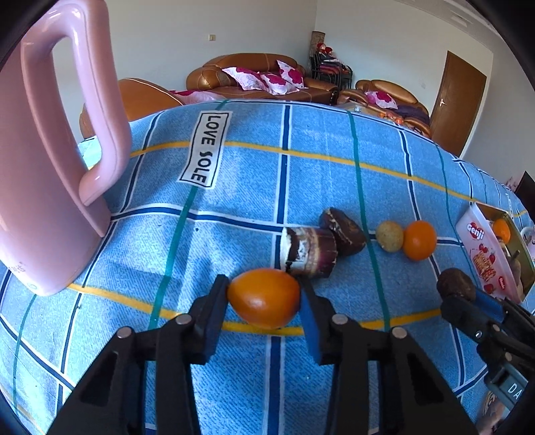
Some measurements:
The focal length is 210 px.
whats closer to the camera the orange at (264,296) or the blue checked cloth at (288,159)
orange

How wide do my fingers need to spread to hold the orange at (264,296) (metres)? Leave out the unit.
0.037

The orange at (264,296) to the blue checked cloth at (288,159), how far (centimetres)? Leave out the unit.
13.6

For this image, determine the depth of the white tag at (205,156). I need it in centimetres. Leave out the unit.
18.7

